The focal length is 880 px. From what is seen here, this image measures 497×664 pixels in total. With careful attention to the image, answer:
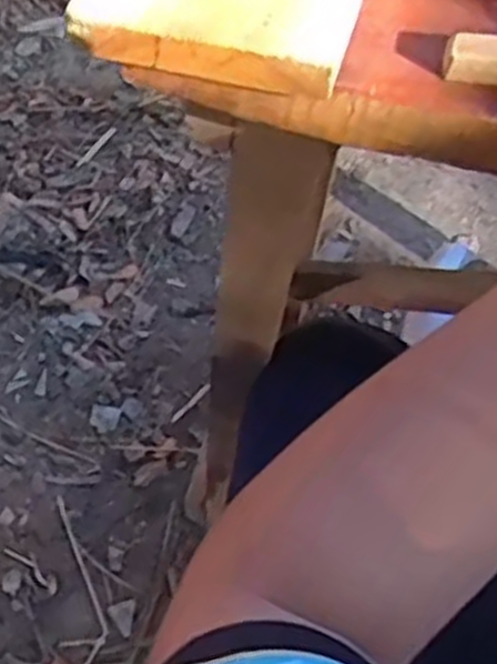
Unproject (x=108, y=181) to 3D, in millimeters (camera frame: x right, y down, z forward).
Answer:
(-238, -254, 1456)

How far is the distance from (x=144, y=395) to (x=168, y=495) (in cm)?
15.0

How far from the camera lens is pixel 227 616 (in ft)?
0.957

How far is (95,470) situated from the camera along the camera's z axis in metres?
1.197

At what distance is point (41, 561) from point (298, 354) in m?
0.625

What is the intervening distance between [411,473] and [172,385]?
0.977 meters

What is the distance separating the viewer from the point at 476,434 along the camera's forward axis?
305mm

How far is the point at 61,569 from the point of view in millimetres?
1130

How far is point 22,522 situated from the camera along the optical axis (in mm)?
1159

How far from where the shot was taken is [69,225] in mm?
1394

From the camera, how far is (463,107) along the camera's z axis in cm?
35.7

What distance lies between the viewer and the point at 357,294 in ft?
2.091

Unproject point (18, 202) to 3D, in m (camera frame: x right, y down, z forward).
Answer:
(-0.380, -0.213, 1.407)

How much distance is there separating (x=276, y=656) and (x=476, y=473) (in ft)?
0.296

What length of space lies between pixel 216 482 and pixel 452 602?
0.626m

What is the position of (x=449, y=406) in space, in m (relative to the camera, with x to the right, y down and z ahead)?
(0.065, 0.024, 0.304)

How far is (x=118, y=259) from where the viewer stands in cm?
137.7
